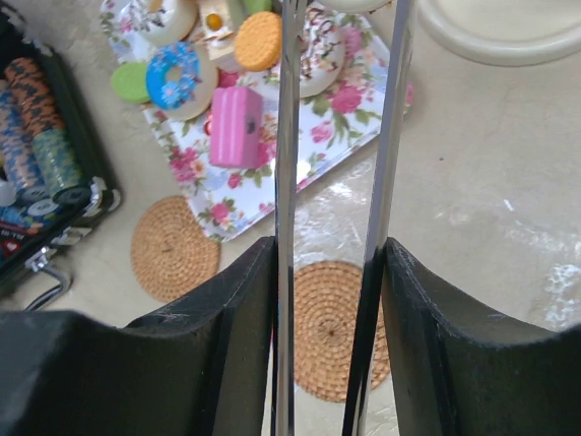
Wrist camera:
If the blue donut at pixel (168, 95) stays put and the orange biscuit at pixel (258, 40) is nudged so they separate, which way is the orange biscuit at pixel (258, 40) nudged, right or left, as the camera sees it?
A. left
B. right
B.
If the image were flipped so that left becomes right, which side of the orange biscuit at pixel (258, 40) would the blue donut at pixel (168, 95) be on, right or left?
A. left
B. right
B.
